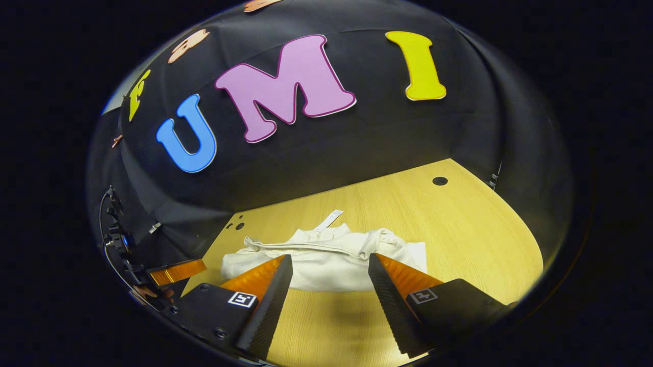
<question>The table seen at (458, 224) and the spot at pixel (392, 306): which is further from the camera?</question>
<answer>table seen at (458, 224)</answer>
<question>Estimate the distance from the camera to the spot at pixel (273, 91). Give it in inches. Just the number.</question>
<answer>14.8</answer>
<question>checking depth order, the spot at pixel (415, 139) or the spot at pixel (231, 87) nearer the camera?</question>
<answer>spot at pixel (231, 87)</answer>
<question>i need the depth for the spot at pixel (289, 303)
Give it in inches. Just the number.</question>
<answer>10.9</answer>
